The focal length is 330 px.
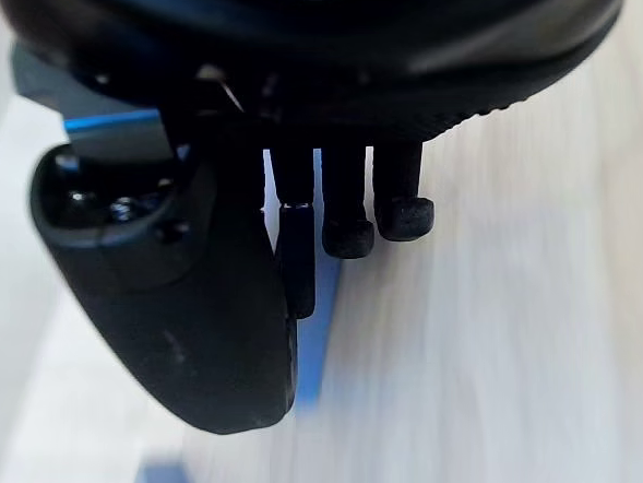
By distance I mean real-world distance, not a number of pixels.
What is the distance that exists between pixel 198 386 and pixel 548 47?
3.50 inches

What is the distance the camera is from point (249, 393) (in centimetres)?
7.9

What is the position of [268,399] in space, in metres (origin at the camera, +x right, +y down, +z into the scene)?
(-0.013, 0.040, 0.084)

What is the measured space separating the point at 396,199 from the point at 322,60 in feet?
0.252

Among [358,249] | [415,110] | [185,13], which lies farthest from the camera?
[358,249]

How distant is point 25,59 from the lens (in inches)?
1.92

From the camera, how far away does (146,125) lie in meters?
0.048

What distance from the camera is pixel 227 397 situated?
0.075 m

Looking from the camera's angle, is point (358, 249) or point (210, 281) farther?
point (358, 249)

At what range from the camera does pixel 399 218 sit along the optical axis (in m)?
0.116

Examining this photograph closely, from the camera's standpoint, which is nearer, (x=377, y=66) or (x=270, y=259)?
(x=377, y=66)

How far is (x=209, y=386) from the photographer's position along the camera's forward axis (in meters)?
0.071

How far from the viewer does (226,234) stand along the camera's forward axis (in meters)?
0.059

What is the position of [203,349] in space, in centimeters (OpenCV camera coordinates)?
(-2.3, 2.1, 6.4)

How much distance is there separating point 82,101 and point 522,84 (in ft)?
0.231

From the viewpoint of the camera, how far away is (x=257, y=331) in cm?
7.1

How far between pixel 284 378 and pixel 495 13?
86mm

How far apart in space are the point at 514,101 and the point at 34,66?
0.079 m

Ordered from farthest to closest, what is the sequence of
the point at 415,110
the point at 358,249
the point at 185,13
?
1. the point at 358,249
2. the point at 415,110
3. the point at 185,13

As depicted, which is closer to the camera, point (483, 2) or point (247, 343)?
point (483, 2)

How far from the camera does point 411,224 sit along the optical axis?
115 millimetres

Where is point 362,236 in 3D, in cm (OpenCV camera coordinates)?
(1.5, -0.2, 12.1)
